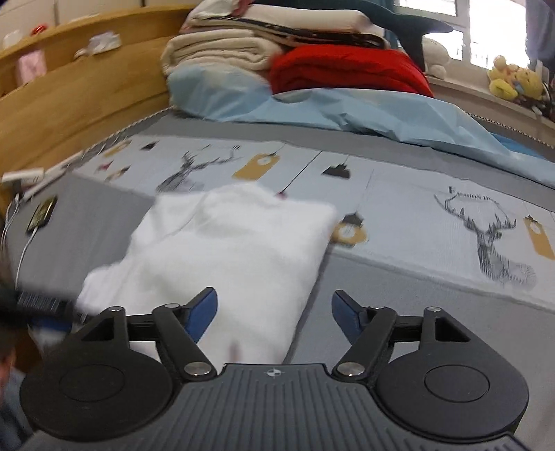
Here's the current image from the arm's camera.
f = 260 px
From this vantage point, how far off is the red blanket?
Answer: Somewhere near 67.1 cm.
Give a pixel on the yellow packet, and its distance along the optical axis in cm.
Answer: I'd need a view that shows the yellow packet, and this one doesn't.
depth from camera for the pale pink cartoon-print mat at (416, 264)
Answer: I can't tell, because I don't see any pale pink cartoon-print mat.
Point to the light blue sheet.
Answer: (347, 111)
